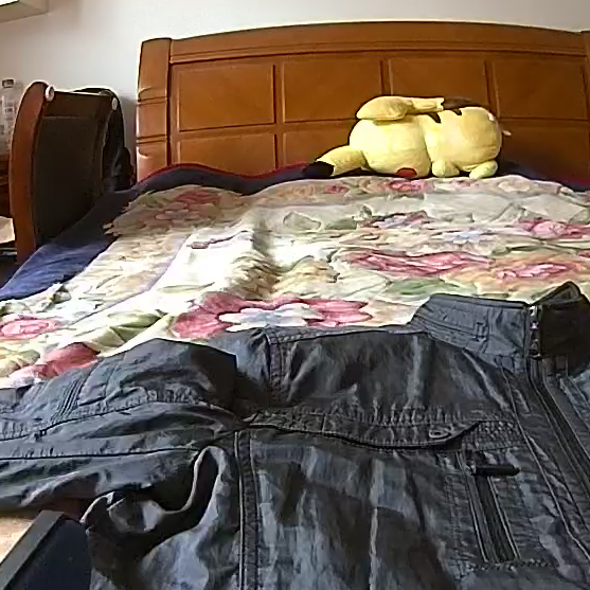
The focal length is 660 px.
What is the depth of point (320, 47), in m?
1.715
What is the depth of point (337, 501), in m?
0.336
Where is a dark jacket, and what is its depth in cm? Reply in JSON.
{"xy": [368, 551], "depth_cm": 29.1}
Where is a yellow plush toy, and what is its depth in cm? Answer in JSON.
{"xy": [404, 135], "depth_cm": 155.9}
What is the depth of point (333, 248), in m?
1.077
